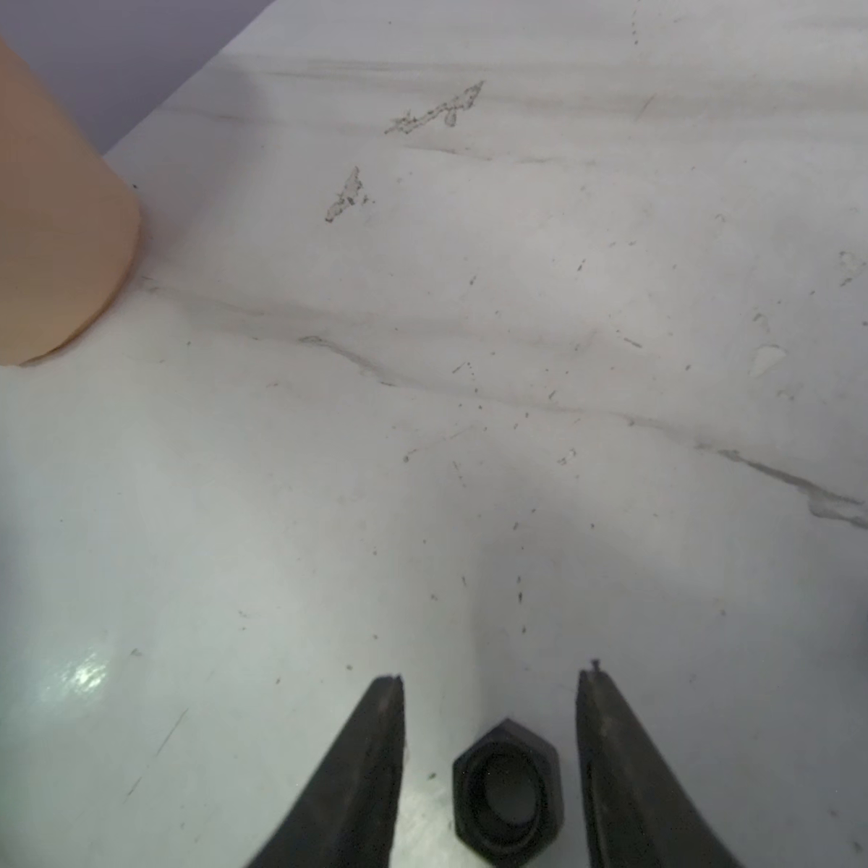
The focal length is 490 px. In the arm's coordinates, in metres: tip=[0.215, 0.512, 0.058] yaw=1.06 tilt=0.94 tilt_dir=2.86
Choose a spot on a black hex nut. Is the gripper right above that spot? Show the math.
Black hex nut: pixel (507, 781)
Going straight down, the gripper lands at: (521, 688)
Offset right in the image ≈ -0.004 m
Offset up in the image ≈ -0.019 m
Image right, in the arm's axes = (cos(yaw), sin(yaw)) = (cos(1.06), sin(1.06)) = (0.489, 0.872)
Image up, in the arm's axes = (-sin(yaw), cos(yaw)) = (-0.872, 0.489)
Move = offset right · image right + offset up · image up = -0.004 · (0.489, 0.872) + (-0.019) · (-0.872, 0.489) = (0.015, -0.013) m
Target = tip + move = (0.215, 0.512) + (0.015, -0.013) = (0.230, 0.499) m
Length of the move = √(0.015² + (-0.013)²) = 0.01985 m
Lined up (within 0.02 m)? 0.01985 < 0.02, so yes
